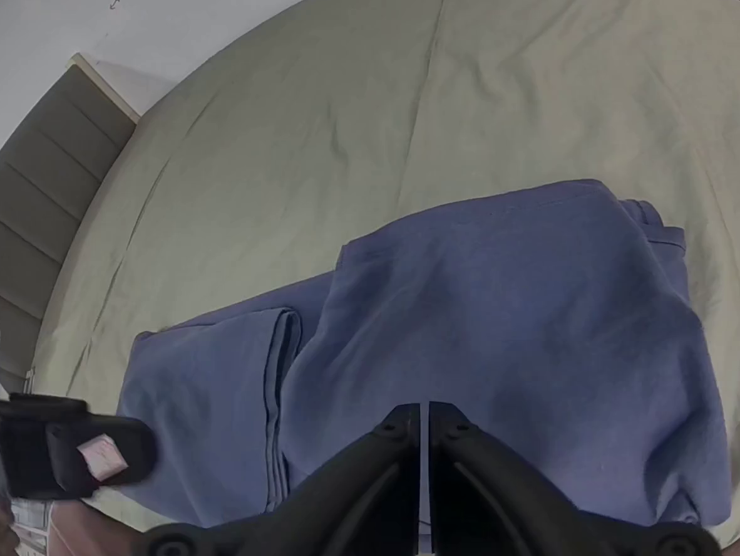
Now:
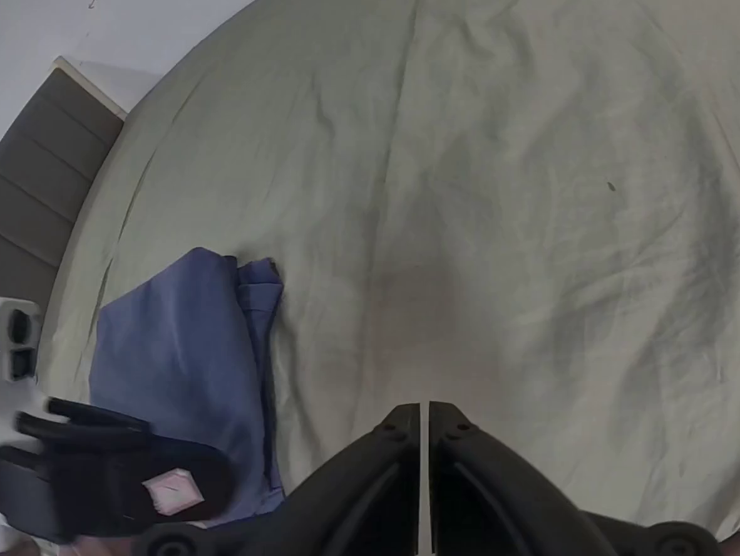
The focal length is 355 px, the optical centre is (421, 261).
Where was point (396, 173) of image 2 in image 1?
[405, 210]
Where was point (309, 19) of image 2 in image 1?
[327, 44]
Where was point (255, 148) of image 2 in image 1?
[270, 171]
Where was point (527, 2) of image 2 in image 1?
[537, 46]
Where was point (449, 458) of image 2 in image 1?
on the gripper
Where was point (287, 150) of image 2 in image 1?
[302, 177]
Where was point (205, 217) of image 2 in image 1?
[218, 233]
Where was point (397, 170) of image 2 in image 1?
[406, 207]
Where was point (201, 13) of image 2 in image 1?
[219, 24]
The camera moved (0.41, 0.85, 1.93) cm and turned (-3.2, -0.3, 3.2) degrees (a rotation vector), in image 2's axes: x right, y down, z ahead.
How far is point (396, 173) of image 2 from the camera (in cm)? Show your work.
Same point in image 1: (405, 210)
Lens distortion: small
Corrected for the turn = (405, 210) rotated by (3.2, 0.3, -3.2) degrees = (403, 191)
Disparity in y = 191 − 173 = 18 px
Pixels from centre = 191 − 261 = -70 px
Depth = (focal length × move down − pixels from centre × move ahead) ÷ disparity = (355 × 0.85 − (-70) × 1.93) ÷ 18 = (301.75 − (-135.1)) ÷ 18 = 436.85 ÷ 18 = 24.3 cm
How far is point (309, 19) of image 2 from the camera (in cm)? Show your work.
Same point in image 1: (327, 44)
Lens distortion: too large to triangulate
Depth ≈ 45.2 cm
